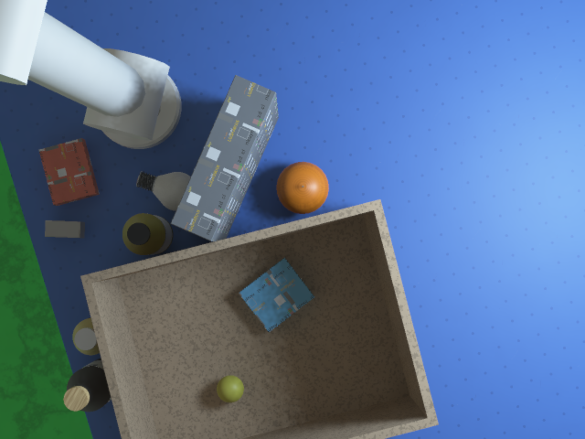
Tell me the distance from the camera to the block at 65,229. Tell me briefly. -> Looks like 1.63 m.
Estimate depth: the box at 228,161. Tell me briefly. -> It's about 1.38 m away.
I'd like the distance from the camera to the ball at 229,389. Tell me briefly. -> Around 1.62 m.
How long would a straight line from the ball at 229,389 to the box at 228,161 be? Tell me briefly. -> Approximately 0.39 m.
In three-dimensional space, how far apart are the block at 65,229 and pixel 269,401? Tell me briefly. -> 0.39 m or so.
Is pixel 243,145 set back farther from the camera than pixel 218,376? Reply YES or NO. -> NO.
